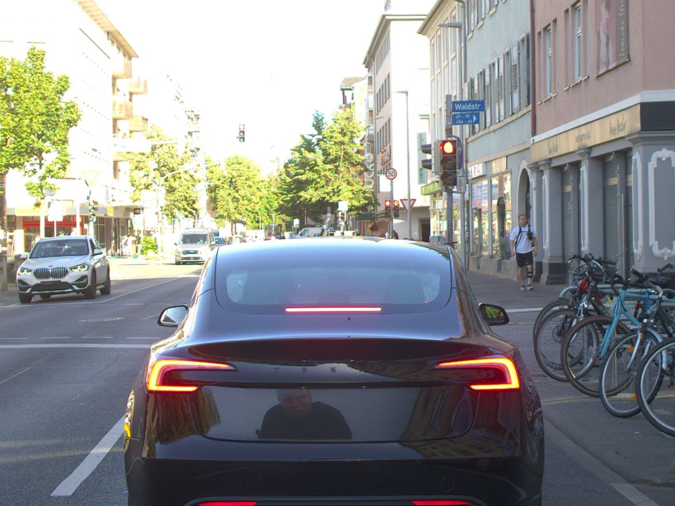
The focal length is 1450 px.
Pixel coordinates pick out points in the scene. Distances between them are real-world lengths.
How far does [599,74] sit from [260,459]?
92.8 ft

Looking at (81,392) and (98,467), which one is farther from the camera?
(81,392)

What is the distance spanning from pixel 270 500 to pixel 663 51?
2289 cm

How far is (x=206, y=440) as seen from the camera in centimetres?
580

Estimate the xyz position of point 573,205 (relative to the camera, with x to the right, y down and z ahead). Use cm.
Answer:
(607, -121, 3727)

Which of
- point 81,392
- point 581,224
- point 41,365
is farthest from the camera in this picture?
point 581,224

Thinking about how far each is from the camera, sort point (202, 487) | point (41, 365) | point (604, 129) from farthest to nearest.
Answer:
point (604, 129), point (41, 365), point (202, 487)

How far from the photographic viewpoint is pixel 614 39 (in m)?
30.7

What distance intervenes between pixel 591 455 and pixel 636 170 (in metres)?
21.0

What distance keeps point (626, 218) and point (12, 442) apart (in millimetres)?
23711

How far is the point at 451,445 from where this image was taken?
5.76 meters

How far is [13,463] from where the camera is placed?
9.50 metres

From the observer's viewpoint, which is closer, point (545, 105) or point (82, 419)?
point (82, 419)

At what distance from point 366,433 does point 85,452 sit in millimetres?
4620

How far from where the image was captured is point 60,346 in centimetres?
1885

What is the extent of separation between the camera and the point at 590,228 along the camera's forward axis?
3512 cm

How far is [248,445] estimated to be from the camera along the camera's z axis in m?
5.78

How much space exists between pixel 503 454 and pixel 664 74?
22606mm

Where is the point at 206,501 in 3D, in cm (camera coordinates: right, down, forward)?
(-52, 99, 578)

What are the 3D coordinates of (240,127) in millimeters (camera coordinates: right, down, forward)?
(-4349, -5562, 64480)

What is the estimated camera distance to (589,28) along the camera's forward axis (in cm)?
3415

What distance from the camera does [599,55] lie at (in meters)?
32.8
